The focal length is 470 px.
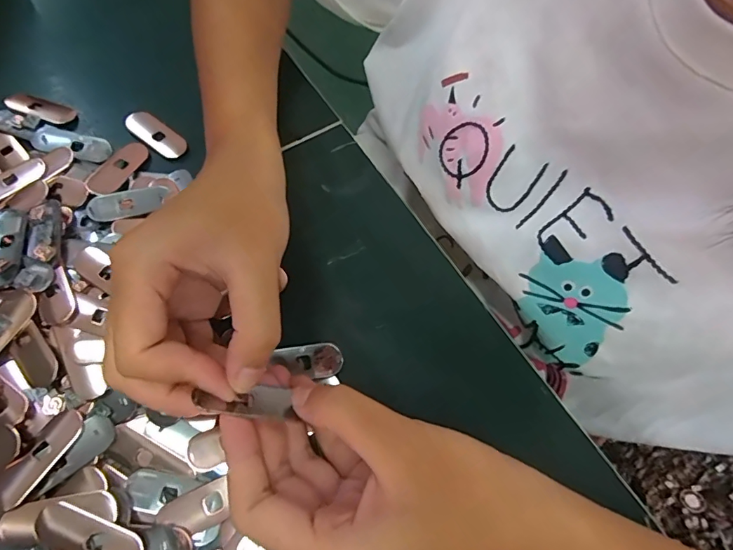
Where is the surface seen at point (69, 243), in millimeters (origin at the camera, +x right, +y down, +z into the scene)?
(-174, -19, 257)

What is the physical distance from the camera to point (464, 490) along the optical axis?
17.1 cm

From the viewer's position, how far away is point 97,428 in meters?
0.218

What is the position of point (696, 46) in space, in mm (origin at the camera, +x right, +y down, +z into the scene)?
(111, -78, 170)

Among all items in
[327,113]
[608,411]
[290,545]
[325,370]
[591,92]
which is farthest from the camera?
[327,113]

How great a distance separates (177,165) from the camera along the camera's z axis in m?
0.299

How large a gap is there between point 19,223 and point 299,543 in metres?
0.232

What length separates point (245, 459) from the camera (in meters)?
0.182

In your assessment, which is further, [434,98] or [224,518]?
[434,98]

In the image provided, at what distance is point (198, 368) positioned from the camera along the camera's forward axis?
0.180 m

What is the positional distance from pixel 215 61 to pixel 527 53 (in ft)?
0.544

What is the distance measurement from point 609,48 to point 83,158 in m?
0.299

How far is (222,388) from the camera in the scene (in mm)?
185

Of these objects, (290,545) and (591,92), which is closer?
(290,545)

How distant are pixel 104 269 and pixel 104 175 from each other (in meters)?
0.073

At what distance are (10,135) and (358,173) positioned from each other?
23.4 cm

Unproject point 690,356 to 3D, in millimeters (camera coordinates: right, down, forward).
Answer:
(149, 38, 233)

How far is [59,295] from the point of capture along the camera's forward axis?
23.5cm

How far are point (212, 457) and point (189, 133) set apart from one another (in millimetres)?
213

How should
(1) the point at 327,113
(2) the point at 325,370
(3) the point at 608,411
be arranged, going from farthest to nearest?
(1) the point at 327,113, (3) the point at 608,411, (2) the point at 325,370

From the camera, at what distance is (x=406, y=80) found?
0.314m

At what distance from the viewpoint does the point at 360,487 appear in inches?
8.21
